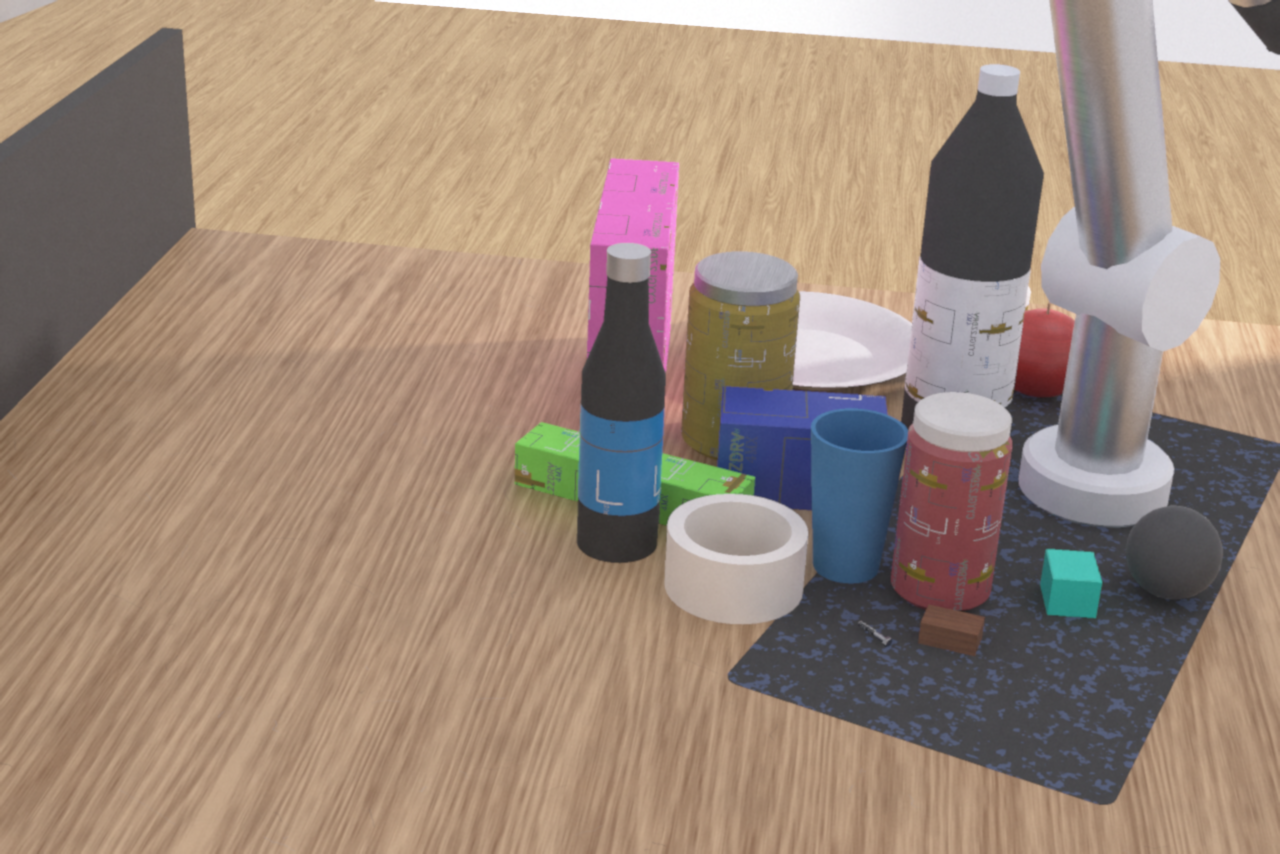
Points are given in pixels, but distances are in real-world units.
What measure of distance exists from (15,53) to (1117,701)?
15.716 feet

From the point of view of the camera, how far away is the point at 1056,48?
4.217ft

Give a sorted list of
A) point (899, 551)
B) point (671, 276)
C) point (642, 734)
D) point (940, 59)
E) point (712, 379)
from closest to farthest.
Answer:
point (642, 734) → point (899, 551) → point (712, 379) → point (671, 276) → point (940, 59)

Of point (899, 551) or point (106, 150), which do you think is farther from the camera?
point (106, 150)

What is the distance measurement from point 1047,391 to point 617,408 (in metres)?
0.48

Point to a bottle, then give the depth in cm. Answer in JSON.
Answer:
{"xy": [976, 251], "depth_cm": 146.0}

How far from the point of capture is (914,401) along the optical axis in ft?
5.07

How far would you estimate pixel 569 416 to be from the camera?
1580mm

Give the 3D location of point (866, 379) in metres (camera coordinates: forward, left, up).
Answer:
(1.646, -0.197, 0.041)

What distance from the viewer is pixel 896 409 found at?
1.62 m

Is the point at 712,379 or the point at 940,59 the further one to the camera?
the point at 940,59

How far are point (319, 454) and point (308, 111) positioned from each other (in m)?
3.66

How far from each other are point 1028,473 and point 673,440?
287mm

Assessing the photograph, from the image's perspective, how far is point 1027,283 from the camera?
149.9 centimetres

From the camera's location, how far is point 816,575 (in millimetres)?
1367

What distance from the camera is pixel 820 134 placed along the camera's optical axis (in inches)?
197.36

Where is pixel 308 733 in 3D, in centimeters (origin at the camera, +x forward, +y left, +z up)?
(117.4, 20.6, -19.0)

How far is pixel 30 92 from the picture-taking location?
5.05 meters
